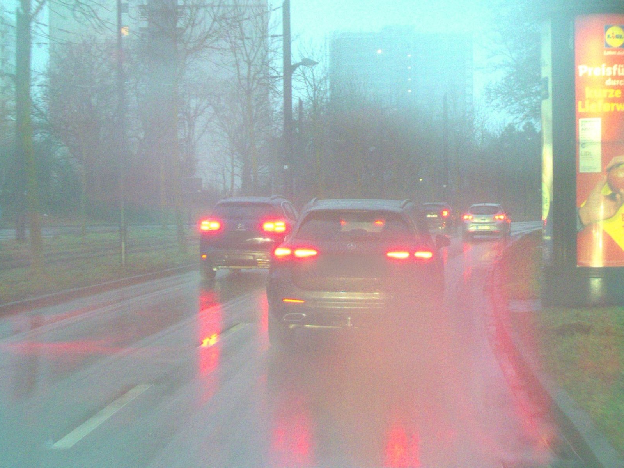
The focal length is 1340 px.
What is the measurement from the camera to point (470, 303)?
515 inches

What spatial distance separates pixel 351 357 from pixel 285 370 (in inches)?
26.1

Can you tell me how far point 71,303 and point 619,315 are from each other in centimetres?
843

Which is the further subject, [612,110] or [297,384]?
[612,110]

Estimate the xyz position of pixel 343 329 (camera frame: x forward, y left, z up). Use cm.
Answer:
(1318, -31, -94)

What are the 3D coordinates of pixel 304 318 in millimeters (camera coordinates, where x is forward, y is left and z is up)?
(13138, 76, -820)

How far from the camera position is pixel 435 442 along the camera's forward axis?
13.0 m

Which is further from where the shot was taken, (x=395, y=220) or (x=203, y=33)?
(x=203, y=33)

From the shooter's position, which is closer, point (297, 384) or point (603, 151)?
point (297, 384)

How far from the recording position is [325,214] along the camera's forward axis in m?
13.2

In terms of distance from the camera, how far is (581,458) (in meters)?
8.29

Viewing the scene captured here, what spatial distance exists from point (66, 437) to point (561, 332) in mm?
7083

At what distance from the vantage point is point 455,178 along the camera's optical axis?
13.1 m

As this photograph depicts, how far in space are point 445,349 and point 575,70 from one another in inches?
252

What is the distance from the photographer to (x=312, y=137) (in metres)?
13.1

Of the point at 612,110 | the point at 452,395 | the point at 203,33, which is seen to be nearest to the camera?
the point at 452,395

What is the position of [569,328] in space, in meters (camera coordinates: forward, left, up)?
(14.67, -2.84, -1.03)

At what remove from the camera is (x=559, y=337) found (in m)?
14.5

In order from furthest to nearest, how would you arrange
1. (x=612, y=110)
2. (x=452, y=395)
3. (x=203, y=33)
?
(x=203, y=33), (x=612, y=110), (x=452, y=395)

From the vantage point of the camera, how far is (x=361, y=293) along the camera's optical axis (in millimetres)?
13152

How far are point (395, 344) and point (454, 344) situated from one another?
0.57 meters

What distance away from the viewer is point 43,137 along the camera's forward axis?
74.2ft

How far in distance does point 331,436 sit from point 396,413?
0.68 meters
